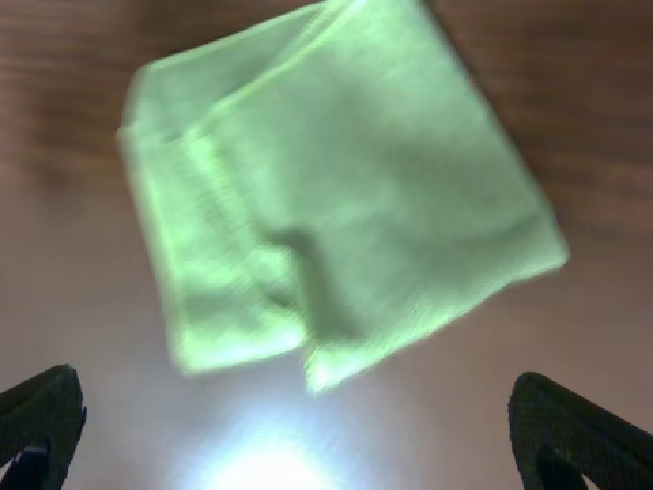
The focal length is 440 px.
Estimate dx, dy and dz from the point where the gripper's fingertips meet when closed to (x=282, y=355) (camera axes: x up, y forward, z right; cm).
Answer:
(-2.0, 12.2, -1.4)

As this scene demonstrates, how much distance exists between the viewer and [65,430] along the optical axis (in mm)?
85

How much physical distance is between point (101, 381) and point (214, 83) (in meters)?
0.166

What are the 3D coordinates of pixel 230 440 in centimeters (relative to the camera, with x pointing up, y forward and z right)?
(-9.7, 21.7, -4.8)

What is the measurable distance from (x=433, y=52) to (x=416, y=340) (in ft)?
0.456

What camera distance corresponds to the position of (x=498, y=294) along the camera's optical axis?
0.695 feet

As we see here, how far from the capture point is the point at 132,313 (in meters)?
0.224

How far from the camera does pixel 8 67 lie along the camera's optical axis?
0.780ft

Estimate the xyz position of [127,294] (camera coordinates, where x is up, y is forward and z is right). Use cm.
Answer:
(-2.6, 22.5, -10.5)

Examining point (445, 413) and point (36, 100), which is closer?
point (445, 413)

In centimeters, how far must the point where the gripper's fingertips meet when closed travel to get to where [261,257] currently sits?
12.3

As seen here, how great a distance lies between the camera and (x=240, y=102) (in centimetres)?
21.9

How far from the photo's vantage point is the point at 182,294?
0.217 meters

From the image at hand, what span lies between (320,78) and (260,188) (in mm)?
63

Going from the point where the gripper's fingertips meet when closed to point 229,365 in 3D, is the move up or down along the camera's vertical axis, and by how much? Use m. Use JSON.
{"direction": "down", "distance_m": 0.026}

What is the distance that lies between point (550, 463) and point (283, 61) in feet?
0.661

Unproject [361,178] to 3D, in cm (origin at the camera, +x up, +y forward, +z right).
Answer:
(3.2, 21.4, 1.6)

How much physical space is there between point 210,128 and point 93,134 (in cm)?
7.1

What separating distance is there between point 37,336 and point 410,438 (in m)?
0.201

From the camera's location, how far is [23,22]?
0.239 m

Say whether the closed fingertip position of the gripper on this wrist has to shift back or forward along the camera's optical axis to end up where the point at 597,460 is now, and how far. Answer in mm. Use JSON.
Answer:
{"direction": "back", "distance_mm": 23}

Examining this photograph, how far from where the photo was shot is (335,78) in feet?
0.722

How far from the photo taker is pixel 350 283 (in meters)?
0.210

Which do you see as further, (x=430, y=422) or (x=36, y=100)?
(x=36, y=100)
